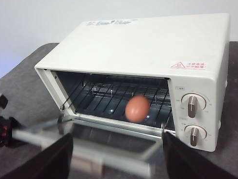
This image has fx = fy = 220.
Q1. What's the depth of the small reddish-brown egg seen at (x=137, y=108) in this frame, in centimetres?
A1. 44

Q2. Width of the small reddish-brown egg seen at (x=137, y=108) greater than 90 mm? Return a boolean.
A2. False

